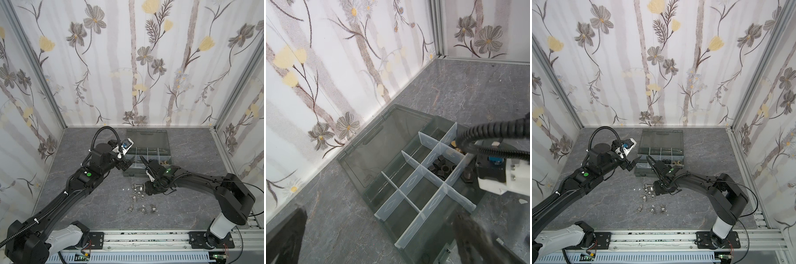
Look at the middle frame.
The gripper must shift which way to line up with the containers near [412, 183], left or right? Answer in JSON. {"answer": "right"}
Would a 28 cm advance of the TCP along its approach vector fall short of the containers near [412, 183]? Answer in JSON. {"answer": false}
